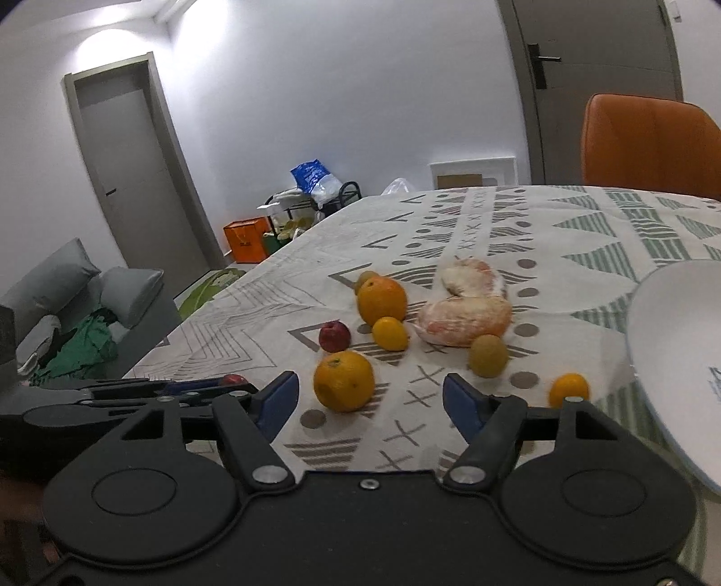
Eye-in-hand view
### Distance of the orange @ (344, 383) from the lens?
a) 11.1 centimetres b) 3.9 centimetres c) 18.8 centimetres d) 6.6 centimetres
c

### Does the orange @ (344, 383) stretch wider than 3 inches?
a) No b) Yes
a

